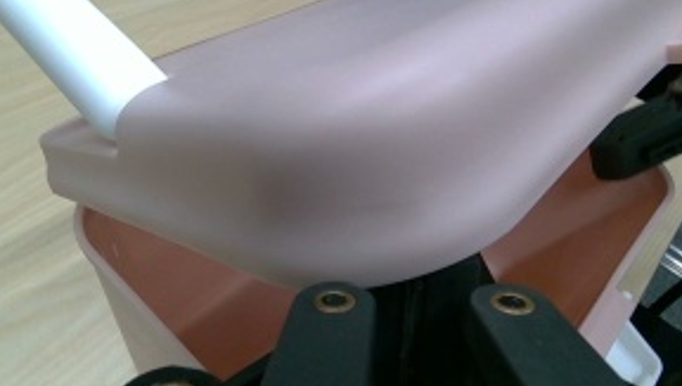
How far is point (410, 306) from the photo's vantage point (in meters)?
0.084

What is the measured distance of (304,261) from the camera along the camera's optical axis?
0.083 meters

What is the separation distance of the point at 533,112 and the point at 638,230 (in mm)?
172

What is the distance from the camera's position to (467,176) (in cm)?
8.2

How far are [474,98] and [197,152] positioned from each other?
48mm

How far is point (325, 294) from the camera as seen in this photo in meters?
0.075

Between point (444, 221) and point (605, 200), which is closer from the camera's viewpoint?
point (444, 221)

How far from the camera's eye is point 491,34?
0.088 metres

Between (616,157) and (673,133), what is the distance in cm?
2.4

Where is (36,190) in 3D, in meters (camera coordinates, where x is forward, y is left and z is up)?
(0.329, 0.195, 0.002)

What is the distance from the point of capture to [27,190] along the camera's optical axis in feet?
1.077

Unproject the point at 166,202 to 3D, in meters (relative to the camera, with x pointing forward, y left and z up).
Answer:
(0.105, 0.035, -0.002)

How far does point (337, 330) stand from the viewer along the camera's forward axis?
67 mm

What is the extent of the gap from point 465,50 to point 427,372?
5.3cm

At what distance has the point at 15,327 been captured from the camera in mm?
268

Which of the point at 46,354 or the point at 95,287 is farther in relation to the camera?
the point at 95,287

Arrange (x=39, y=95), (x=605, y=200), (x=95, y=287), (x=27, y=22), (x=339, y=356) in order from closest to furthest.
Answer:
1. (x=339, y=356)
2. (x=27, y=22)
3. (x=605, y=200)
4. (x=95, y=287)
5. (x=39, y=95)

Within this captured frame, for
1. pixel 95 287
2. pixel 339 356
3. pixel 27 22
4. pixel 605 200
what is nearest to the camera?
pixel 339 356

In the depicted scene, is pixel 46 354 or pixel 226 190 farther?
pixel 46 354

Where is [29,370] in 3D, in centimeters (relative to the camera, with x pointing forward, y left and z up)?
(25.5, 15.5, -8.9)

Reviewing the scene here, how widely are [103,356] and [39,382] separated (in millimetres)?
30

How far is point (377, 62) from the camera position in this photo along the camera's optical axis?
8.1 centimetres

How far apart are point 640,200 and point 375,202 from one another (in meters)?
0.214
